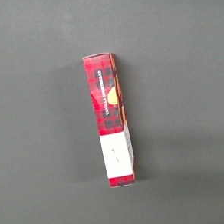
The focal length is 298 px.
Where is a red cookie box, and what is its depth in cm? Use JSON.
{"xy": [110, 120], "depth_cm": 46.8}
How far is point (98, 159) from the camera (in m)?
0.591
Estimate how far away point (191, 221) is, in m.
0.619
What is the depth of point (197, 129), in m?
0.565
